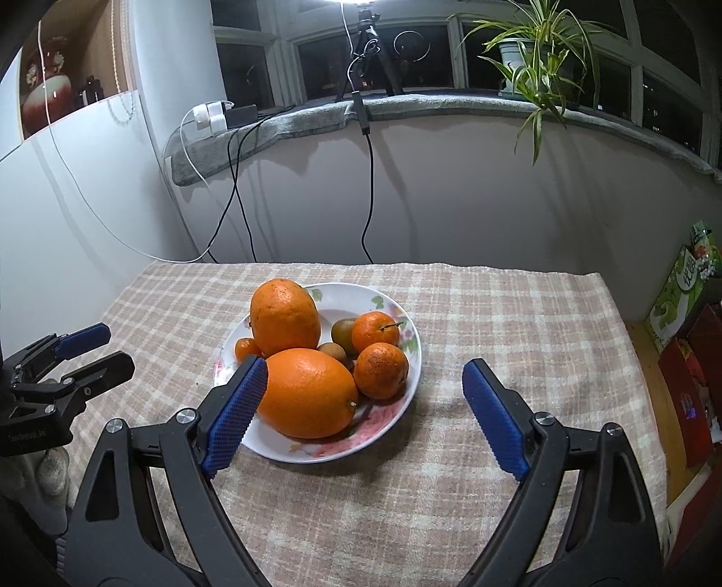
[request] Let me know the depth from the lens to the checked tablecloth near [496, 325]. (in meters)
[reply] Approximately 0.249 metres
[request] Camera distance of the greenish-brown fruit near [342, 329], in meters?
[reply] Approximately 0.234 metres
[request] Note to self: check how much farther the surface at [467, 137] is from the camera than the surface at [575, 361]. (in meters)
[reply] Approximately 0.151 metres
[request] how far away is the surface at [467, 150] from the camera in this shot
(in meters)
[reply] Approximately 0.360 metres
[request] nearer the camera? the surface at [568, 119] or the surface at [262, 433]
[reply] The surface at [262, 433]
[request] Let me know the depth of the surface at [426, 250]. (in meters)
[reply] Approximately 0.493 metres
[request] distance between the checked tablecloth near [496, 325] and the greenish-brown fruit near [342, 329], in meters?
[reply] Approximately 0.149 metres
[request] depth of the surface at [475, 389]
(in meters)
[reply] Approximately 0.099 metres
